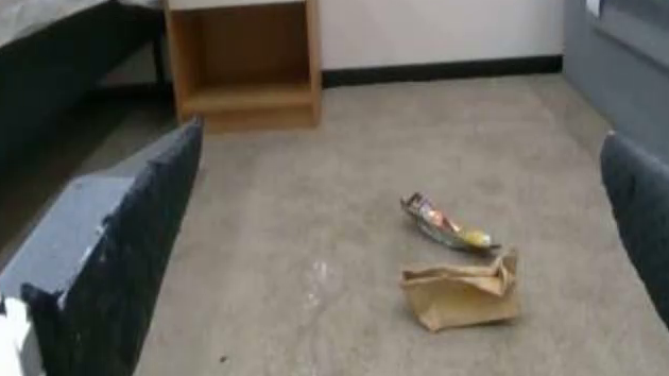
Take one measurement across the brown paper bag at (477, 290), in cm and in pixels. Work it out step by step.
Actual size: about 15.9 cm
Edge pixels: (409, 302), (514, 284)
Apparent size = sqrt((514 - 409)^2 + (302 - 284)^2) = 107 px
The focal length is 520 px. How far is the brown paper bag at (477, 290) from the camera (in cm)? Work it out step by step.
Distance = focal length * actual size / apparent size = 520 * 15.9 / 107 = 77.3 cm
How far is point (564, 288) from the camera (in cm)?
86.4
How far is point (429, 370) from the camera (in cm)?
72.8
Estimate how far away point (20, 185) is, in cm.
122.3
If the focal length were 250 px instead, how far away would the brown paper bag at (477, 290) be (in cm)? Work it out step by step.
Distance = focal length * actual size / apparent size = 250 * 15.9 / 107 = 37.1 cm
